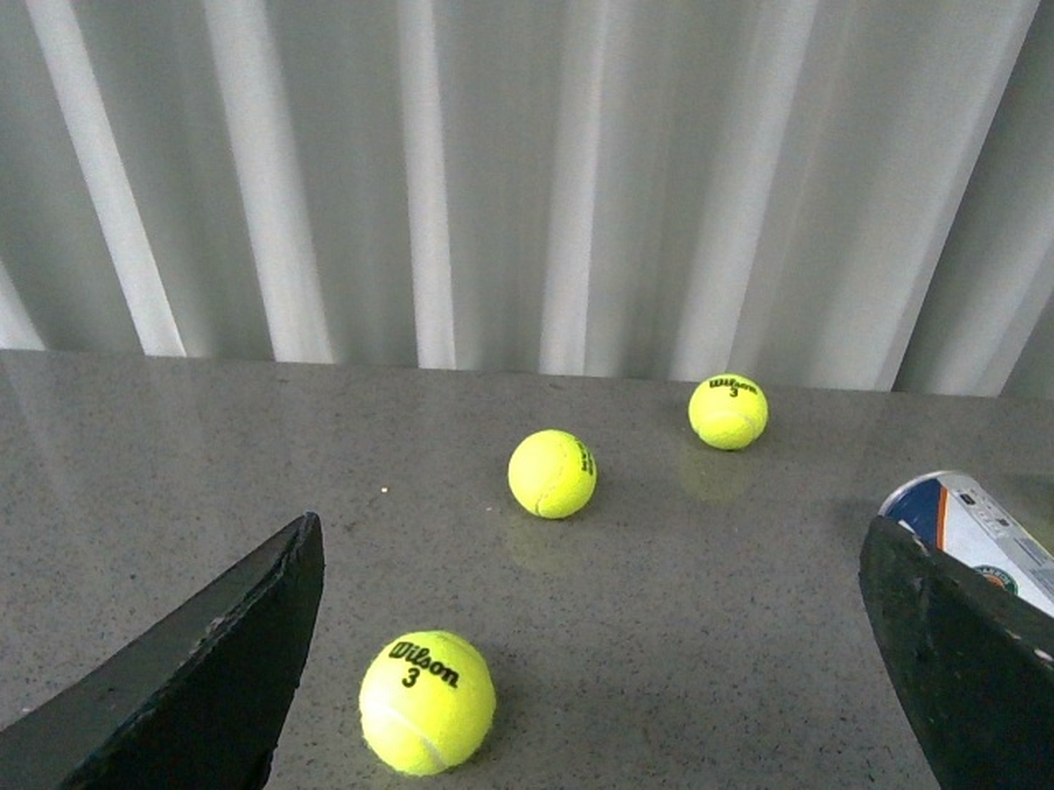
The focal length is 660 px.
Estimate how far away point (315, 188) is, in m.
0.610
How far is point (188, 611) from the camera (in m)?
0.075
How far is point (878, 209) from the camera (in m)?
0.616
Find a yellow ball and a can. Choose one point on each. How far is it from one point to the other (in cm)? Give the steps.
Yellow ball: pixel (425, 698), depth ≈ 31.1 cm
Can: pixel (942, 506), depth ≈ 41.4 cm
Difference in the image plane ≈ 32.1 cm
Depth difference = 41.4 - 31.1 = 10.3 cm
Total distance = √(difference in the image plane² + depth difference²) = √(32.1² + 10.3²) = 33.7 cm
